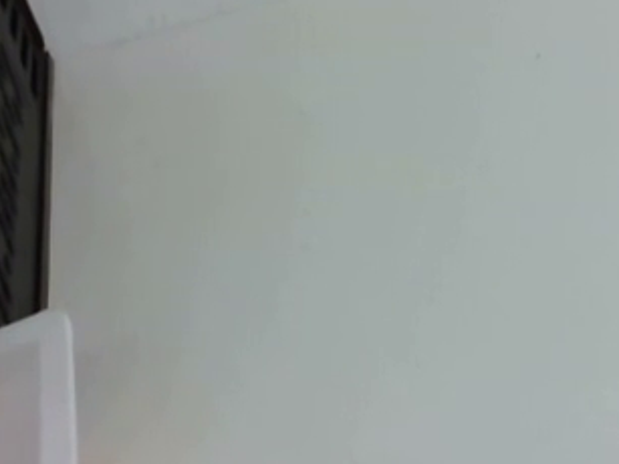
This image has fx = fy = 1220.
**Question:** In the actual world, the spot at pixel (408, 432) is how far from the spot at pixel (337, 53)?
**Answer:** around 22.4 cm

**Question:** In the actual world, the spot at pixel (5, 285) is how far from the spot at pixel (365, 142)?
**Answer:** around 14.8 cm

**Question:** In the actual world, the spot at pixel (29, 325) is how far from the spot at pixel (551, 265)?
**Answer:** around 16.2 cm

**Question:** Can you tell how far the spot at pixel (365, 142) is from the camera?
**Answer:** around 46.9 cm

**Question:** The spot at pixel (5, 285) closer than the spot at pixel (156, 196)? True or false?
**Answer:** true

